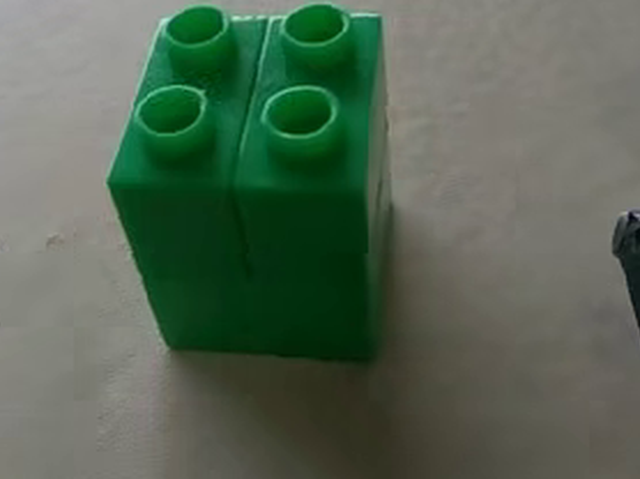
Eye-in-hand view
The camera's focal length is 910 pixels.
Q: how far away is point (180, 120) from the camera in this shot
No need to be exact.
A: 5 inches from the camera.
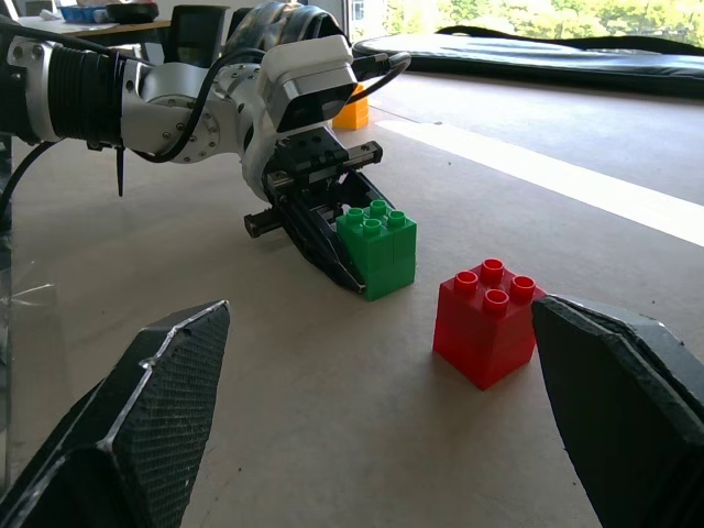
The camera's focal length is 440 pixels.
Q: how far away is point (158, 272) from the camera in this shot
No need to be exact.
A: 10 inches from the camera.
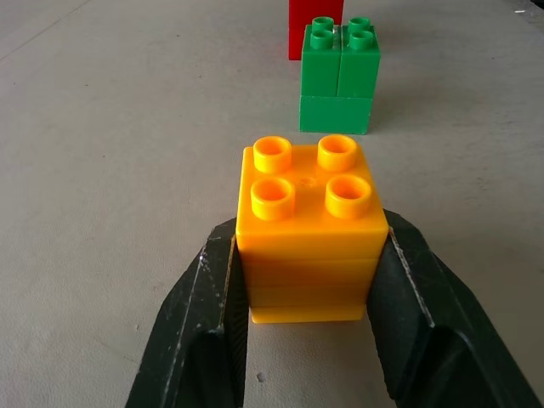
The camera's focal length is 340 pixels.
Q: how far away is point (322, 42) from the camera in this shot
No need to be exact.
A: 6 inches from the camera.
